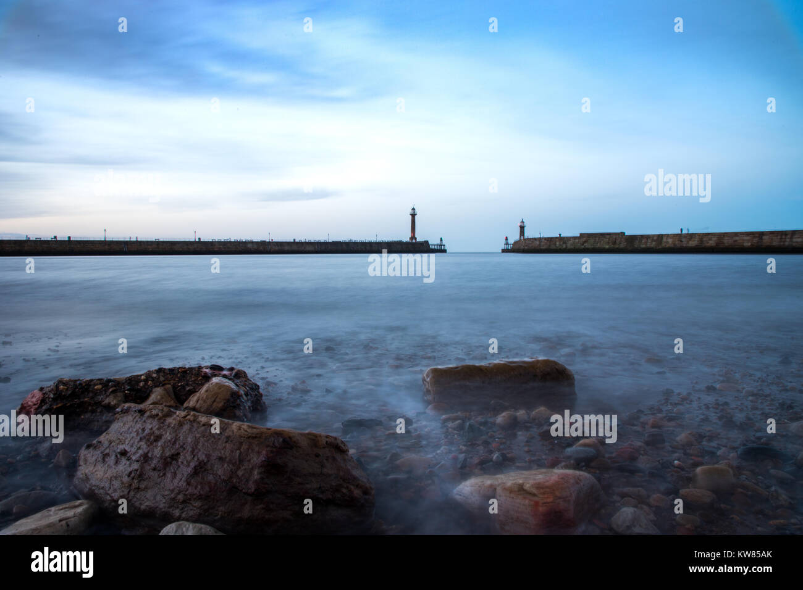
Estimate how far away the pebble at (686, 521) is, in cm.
269.1
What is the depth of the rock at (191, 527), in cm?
229.7
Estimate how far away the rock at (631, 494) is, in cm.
297.7
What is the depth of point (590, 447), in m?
3.594
